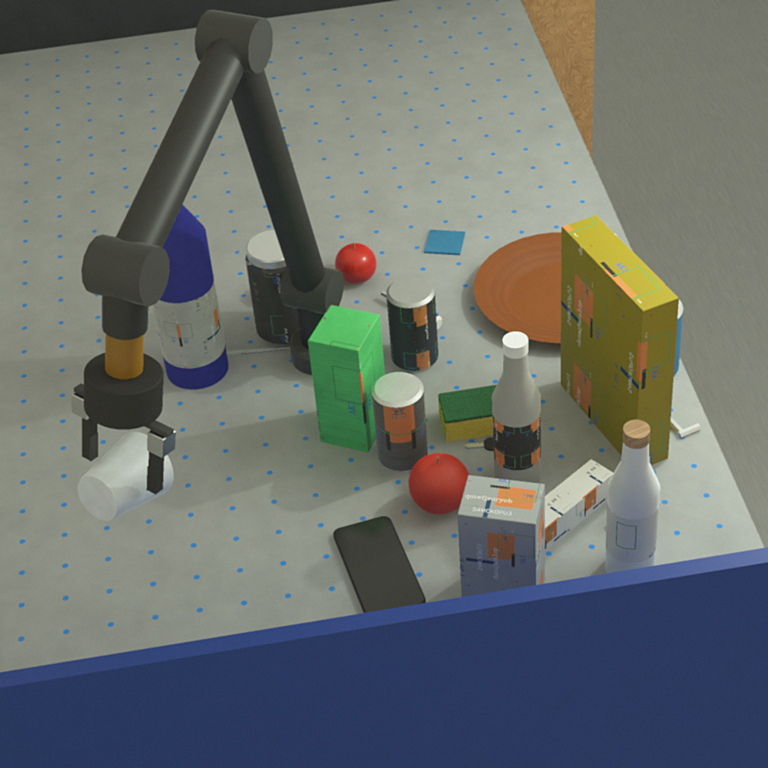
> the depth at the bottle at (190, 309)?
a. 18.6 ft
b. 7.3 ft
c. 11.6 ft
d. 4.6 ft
b
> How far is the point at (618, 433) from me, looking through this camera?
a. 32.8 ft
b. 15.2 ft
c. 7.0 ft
c
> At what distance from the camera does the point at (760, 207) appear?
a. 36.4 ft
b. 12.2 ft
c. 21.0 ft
b
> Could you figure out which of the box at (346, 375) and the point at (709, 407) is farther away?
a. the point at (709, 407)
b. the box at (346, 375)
a
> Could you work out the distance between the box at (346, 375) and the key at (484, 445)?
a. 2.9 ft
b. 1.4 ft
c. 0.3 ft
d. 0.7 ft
d
